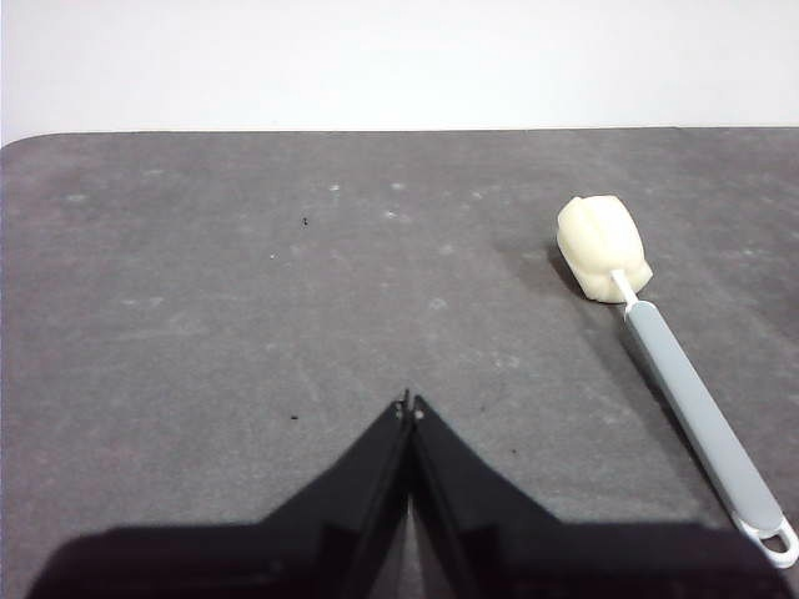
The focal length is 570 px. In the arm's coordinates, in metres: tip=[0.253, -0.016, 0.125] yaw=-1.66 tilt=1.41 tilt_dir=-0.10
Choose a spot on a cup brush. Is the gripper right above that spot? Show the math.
Cup brush: pixel (668, 367)
Going straight down, the gripper lands: below the picture
Gap right in the picture ≈ 0.146 m
Gap up in the picture ≈ 0.150 m
Picture right, in the arm's axes = (cos(yaw), sin(yaw)) = (cos(-1.66), sin(-1.66)) = (-0.089, -0.996)
Picture up, in the arm's axes = (-sin(yaw), cos(yaw)) = (0.996, -0.089)
Move = gap right × picture right + gap up × picture up = 0.146 × (-0.089, -0.996) + 0.150 × (0.996, -0.089) = (0.136, -0.159) m
Goal = tip + move = (0.253, -0.016) + (0.136, -0.159) = (0.389, -0.175) m
Length of the move = √(0.136² + (-0.159)²) = 0.209 m
Lined up (within 0.02 m)? 0.209 ≥ 0.02, so no
